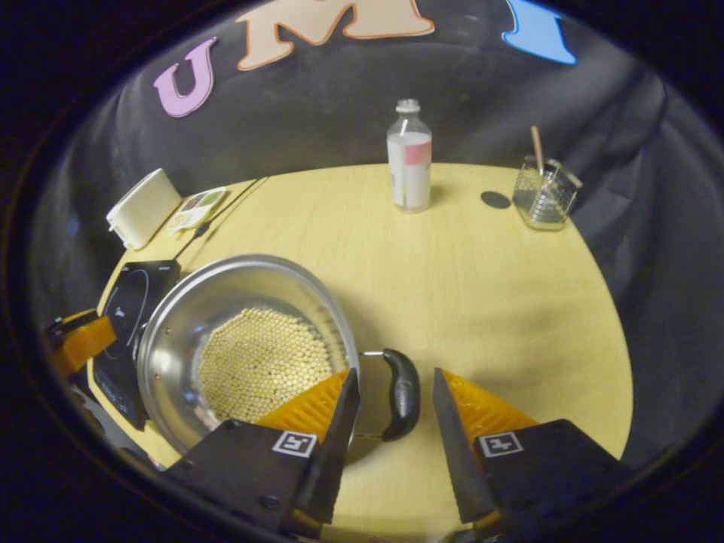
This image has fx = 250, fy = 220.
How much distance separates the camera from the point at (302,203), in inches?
About 17.0 in from the camera.
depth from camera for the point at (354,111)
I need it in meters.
It's 0.364 m away.
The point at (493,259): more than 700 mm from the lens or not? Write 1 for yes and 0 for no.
0
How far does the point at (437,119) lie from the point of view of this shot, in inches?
13.9 in, roughly.
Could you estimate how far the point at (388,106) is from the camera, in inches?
The depth is 13.6 in.
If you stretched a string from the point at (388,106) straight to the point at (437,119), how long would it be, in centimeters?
They're about 9.7 cm apart.
